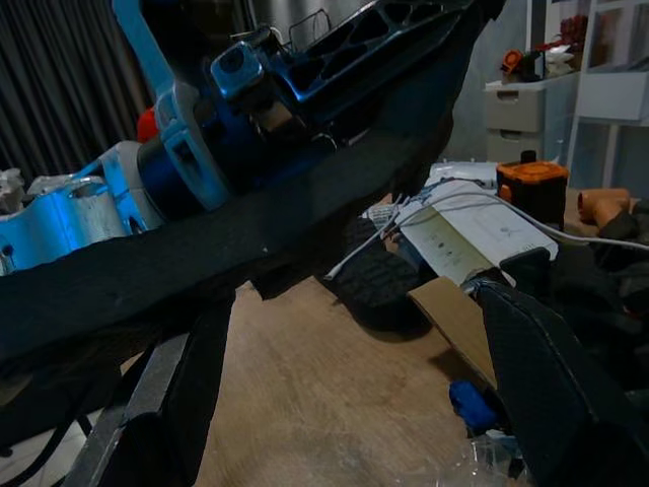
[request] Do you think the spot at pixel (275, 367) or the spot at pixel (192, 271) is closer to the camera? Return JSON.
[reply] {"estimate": "spot at pixel (192, 271)"}
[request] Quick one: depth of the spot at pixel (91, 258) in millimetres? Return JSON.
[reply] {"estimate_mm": 84}
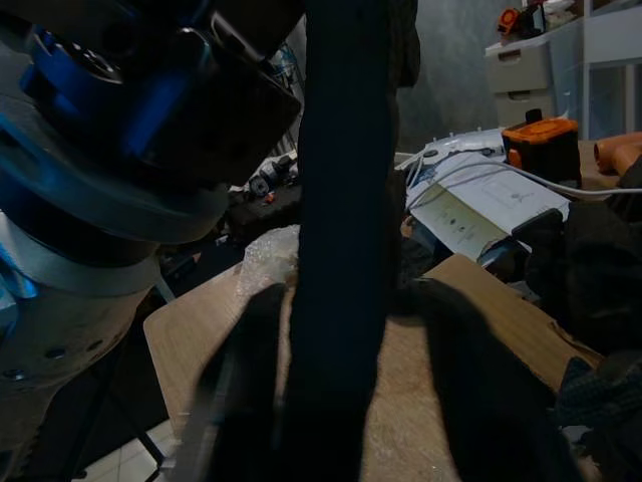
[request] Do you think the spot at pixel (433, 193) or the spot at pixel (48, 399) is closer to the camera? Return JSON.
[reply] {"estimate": "spot at pixel (48, 399)"}
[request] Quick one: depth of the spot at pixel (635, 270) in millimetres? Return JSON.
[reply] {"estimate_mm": 247}
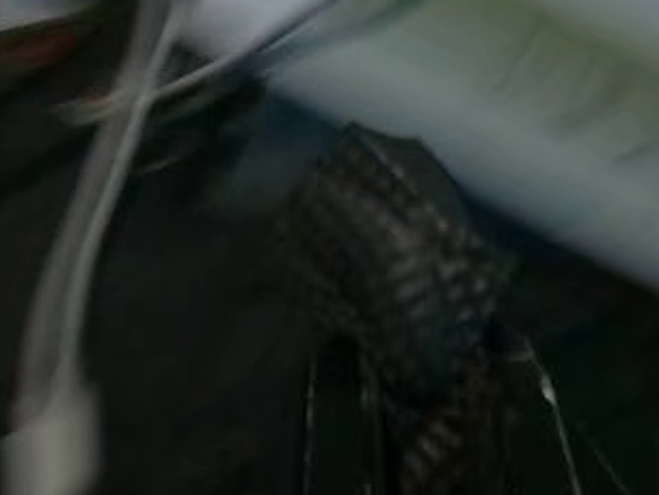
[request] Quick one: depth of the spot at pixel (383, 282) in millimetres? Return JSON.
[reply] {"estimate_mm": 86}
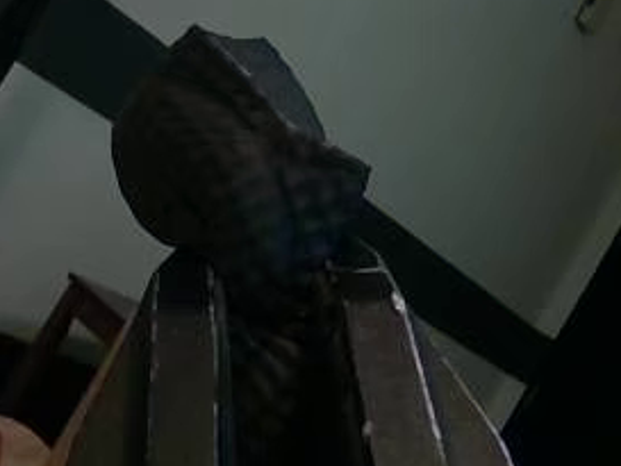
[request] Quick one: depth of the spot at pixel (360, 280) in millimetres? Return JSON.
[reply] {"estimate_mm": 91}
